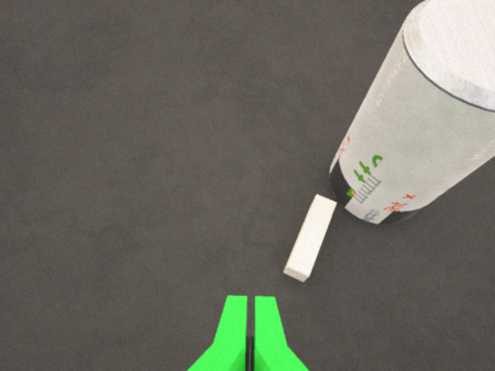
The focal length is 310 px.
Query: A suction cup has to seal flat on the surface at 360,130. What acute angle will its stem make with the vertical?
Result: 90 deg
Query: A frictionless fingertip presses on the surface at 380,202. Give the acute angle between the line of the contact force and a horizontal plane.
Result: 0 deg
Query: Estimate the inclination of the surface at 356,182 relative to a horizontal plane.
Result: 90 deg
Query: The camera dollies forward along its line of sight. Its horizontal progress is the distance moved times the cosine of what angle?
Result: 64 deg
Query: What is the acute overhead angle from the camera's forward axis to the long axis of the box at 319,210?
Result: 23 deg
